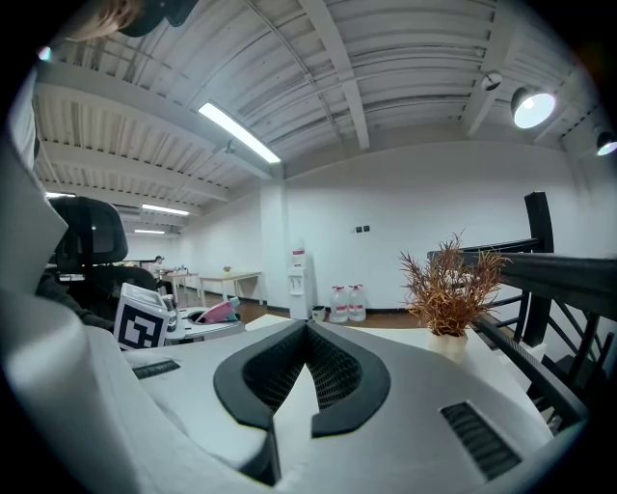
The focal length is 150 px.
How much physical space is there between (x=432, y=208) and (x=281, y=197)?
211.9 cm

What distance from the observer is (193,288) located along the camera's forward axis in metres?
3.562

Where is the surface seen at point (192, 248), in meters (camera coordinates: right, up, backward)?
(-3.495, -0.096, -3.674)

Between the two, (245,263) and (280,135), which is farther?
(245,263)

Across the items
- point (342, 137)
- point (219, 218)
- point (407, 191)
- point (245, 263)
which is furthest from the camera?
point (219, 218)

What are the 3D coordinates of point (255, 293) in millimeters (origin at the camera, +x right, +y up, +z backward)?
(-990, -902, -2543)

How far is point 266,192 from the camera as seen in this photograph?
235.2 cm

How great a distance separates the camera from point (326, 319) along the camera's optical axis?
1.825 metres

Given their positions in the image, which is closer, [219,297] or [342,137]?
[342,137]

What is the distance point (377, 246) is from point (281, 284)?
4.851 ft

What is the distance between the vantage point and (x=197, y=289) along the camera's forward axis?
3.425 metres

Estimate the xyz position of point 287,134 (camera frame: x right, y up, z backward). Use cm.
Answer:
(-30.4, 156.9, -176.4)

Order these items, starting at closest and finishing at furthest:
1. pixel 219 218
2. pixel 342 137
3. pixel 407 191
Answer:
pixel 407 191
pixel 342 137
pixel 219 218

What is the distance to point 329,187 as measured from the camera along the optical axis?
80.23 inches

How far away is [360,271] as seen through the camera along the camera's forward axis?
1855 mm

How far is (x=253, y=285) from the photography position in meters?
2.565

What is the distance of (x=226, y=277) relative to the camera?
6.041ft

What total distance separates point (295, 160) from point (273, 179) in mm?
504

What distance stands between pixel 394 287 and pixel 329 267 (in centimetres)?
91.1

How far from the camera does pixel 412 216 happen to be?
60.92 inches

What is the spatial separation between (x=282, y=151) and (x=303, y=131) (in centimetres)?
52.4

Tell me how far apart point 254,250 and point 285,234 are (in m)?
0.761

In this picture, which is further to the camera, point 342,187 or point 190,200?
point 190,200
